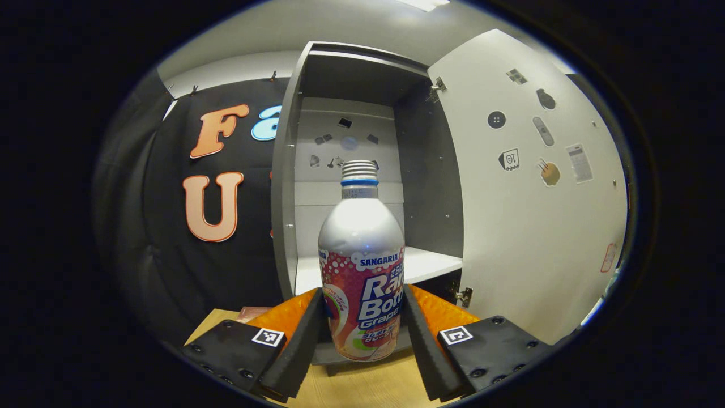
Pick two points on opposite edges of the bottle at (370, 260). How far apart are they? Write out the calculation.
True size ≈ 5.2 cm
Opposite edges: (319, 260), (403, 260)
Size in pixels = 403 − 319 = 84 px
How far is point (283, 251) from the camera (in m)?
0.210
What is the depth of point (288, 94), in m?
0.224
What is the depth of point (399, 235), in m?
0.109
